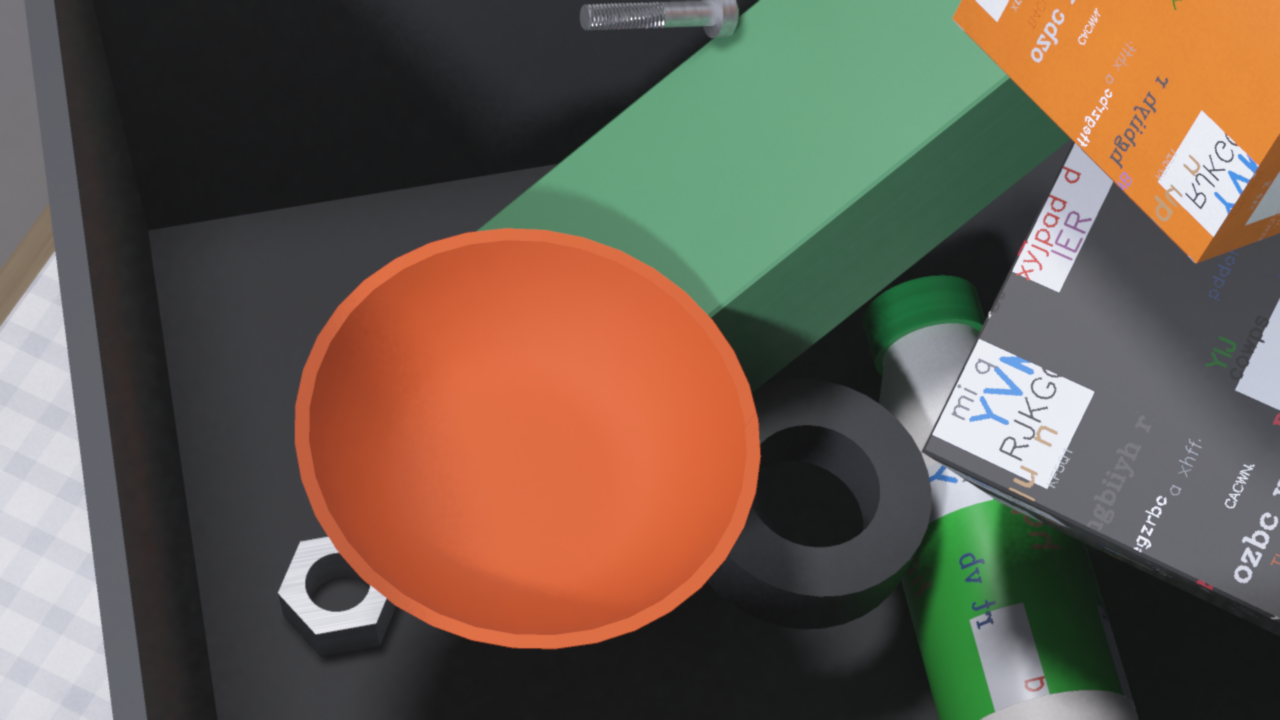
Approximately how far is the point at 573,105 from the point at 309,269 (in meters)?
0.08

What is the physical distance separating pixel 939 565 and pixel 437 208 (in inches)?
7.15

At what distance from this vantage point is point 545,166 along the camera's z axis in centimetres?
83.8

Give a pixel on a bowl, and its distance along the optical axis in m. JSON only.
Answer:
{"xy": [527, 438], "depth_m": 0.686}

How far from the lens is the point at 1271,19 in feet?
1.84

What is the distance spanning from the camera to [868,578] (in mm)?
714

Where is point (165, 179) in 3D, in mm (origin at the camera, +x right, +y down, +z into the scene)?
(-124, -47, 808)

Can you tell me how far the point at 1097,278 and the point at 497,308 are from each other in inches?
5.26

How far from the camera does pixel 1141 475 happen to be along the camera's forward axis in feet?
2.12

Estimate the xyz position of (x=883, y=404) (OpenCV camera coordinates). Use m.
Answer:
(0.061, 0.011, 0.768)

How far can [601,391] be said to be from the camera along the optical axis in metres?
0.69

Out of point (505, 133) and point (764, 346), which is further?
point (505, 133)

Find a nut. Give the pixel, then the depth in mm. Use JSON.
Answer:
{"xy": [320, 622], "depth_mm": 754}

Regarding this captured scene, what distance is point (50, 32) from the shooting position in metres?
0.59

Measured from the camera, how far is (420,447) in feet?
2.23

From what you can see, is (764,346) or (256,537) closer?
(764,346)

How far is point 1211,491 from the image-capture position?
0.64 m

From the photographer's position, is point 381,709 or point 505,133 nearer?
point 381,709

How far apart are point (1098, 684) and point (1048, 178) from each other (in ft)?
0.57
